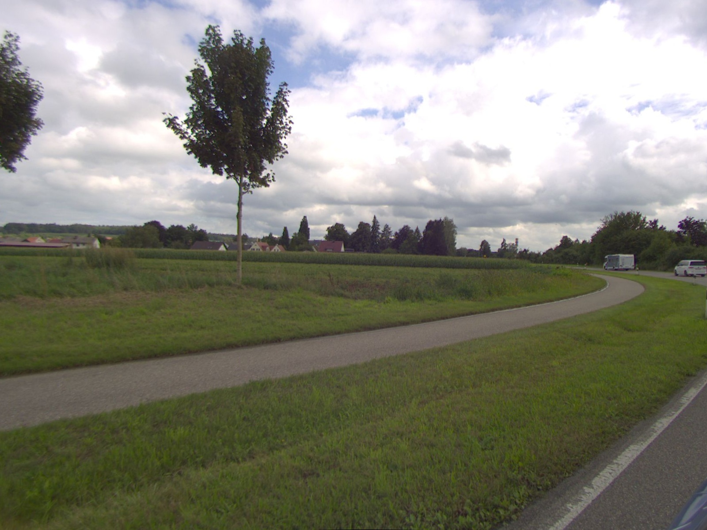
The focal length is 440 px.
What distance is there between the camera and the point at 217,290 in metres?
11.9

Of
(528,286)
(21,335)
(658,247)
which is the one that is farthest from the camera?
(658,247)

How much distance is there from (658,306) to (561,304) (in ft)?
10.5

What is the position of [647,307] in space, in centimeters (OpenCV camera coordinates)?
(1048, 145, 1527)

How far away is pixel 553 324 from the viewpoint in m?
10.8

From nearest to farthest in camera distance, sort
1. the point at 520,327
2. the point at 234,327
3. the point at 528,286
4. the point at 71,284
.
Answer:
the point at 234,327 < the point at 520,327 < the point at 71,284 < the point at 528,286

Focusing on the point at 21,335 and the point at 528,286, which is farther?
the point at 528,286

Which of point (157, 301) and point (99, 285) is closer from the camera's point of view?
point (157, 301)

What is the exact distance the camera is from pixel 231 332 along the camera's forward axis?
28.6 feet

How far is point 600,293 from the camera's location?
76.1ft

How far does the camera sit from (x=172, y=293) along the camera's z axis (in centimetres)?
1140

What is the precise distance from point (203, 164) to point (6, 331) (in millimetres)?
6578

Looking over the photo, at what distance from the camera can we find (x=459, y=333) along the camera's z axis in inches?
386

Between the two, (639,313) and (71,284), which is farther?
(639,313)

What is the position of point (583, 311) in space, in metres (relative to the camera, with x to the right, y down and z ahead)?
(7.15, 1.40, 13.41)

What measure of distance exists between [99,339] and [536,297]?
16305 millimetres

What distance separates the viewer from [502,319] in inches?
475

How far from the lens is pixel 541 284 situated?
2306 centimetres

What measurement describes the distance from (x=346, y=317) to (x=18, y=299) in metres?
7.17

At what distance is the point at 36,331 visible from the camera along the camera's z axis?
25.6 feet

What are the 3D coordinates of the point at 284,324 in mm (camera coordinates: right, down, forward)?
(-1506, 1258, 9687)

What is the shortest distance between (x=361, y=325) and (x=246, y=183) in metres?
5.67

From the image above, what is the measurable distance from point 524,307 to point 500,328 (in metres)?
5.55
